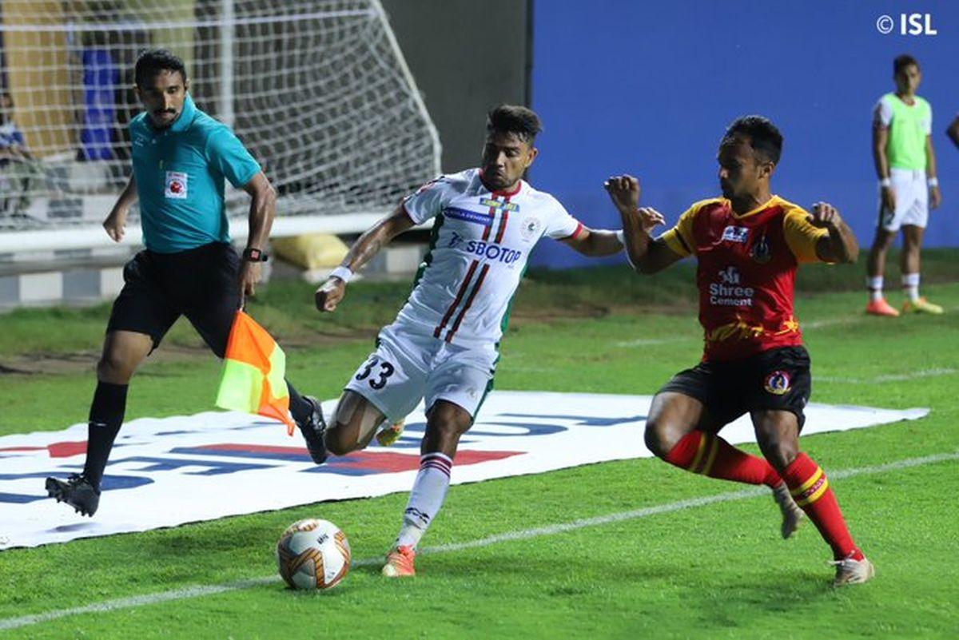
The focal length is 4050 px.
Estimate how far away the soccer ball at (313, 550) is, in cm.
1349.2
